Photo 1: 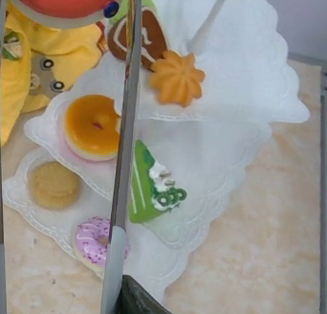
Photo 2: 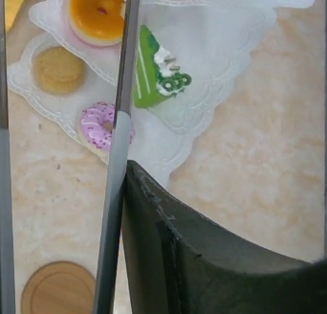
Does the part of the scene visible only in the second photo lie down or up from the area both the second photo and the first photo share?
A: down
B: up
A

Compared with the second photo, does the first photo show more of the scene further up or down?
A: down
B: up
B

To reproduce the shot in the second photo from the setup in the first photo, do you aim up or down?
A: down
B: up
A

